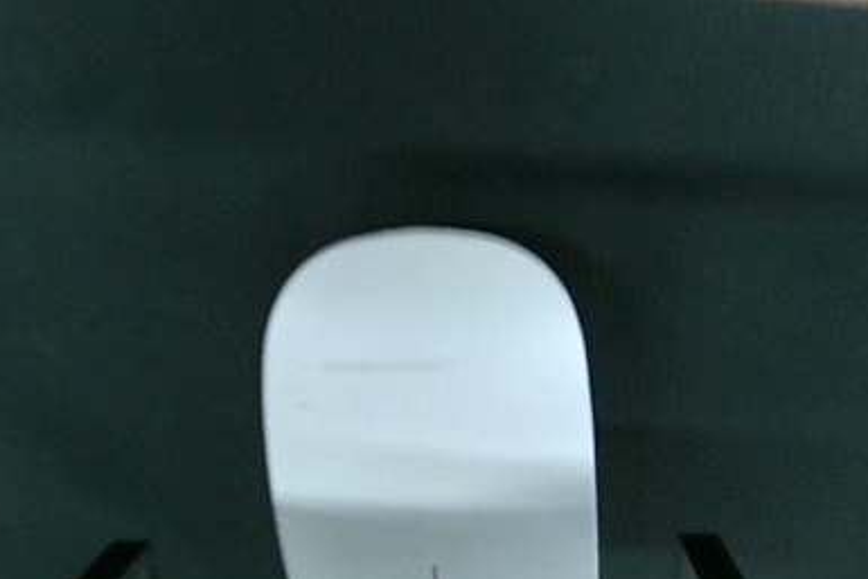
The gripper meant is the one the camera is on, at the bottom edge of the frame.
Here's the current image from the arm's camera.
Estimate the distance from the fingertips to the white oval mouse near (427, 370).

approximately 1.5 in

